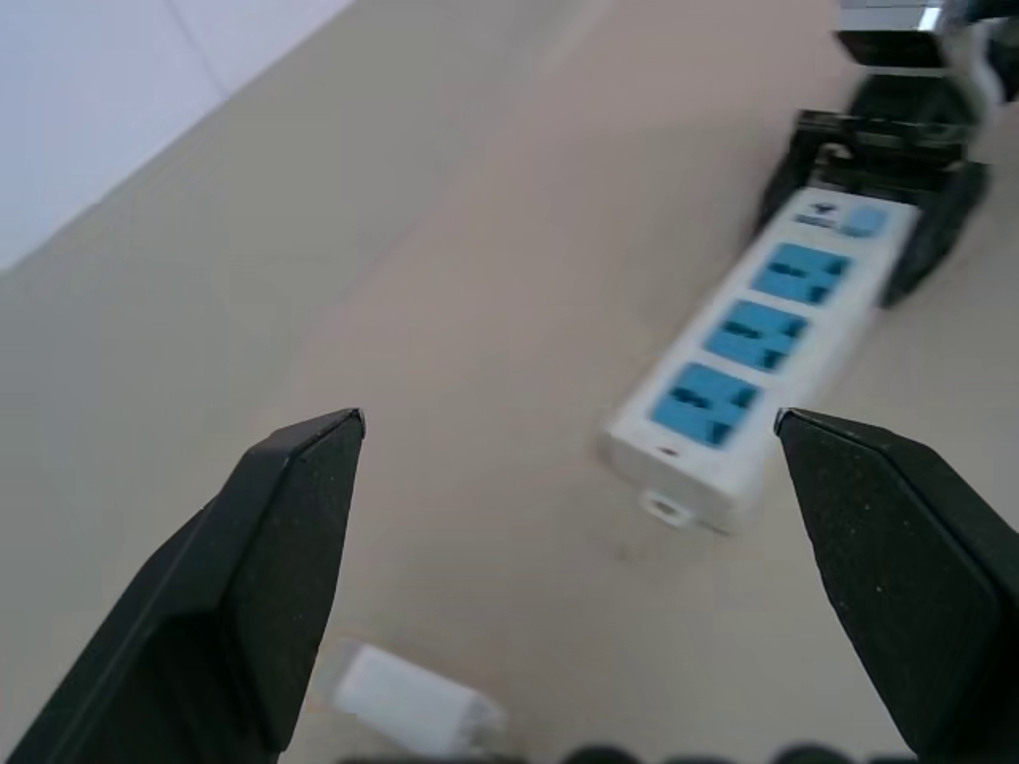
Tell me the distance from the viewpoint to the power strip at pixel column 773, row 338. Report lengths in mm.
261 mm
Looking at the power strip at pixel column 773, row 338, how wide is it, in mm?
60 mm
